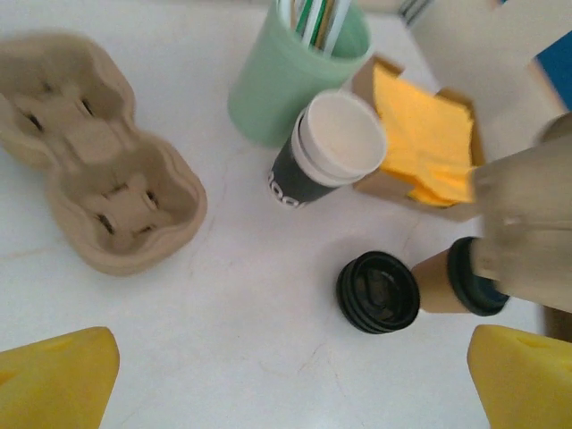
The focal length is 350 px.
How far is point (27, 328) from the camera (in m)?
0.281
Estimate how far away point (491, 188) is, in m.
0.164
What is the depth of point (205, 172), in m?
0.397
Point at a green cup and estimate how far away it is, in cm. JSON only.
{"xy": [284, 71], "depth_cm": 33.7}
